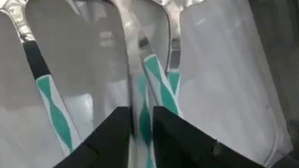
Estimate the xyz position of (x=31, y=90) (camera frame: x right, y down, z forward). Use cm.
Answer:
(-5.2, 0.3, 12.0)

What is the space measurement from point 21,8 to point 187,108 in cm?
9.0

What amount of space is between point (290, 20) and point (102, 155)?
4.90 inches

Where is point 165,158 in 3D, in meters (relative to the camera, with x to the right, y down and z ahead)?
(0.004, 0.023, 0.090)

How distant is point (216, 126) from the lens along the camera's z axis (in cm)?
15.7

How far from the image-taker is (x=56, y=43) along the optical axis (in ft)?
0.37

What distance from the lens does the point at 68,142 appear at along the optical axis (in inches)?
4.71

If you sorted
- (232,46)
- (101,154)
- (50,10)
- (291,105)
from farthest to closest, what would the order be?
(291,105), (232,46), (50,10), (101,154)

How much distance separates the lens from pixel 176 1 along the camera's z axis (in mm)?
118

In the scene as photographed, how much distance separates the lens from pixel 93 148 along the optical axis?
70mm

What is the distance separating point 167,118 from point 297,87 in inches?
4.03

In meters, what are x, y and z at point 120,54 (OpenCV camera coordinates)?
(-0.013, -0.013, 0.126)

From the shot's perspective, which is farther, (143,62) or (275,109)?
(275,109)

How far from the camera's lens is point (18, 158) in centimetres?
12.7

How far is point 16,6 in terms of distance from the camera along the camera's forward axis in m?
0.10

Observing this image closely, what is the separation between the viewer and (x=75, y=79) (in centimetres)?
12.2

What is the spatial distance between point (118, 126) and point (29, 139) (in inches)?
2.47

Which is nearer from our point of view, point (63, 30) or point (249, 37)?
point (63, 30)

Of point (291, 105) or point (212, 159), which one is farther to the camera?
point (291, 105)

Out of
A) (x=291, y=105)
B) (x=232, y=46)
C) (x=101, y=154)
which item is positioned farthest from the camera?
(x=291, y=105)

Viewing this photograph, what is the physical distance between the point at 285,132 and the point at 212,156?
5.10 inches

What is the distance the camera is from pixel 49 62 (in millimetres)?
115
